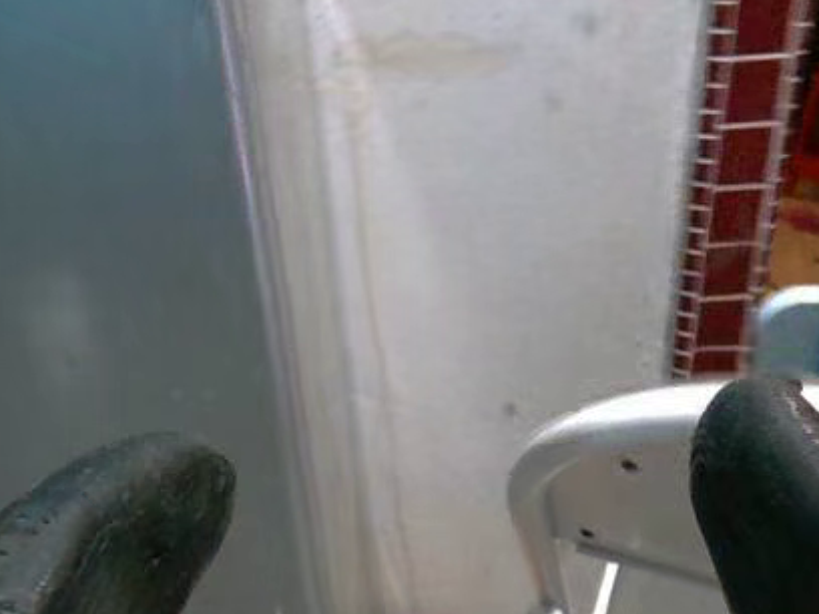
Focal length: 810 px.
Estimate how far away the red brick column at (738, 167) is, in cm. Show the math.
Actual span ≈ 7.3 cm
Edge pixels: (693, 161), (780, 174)
Span in the image = √((780 − 693)² + (174 − 161)²) = 88 px
Depth = focal length × actual span / span in the image = 810 × 7.3 / 88 = 67.2 cm
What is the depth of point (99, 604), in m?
0.071
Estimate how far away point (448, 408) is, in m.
0.864
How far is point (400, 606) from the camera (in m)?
1.005
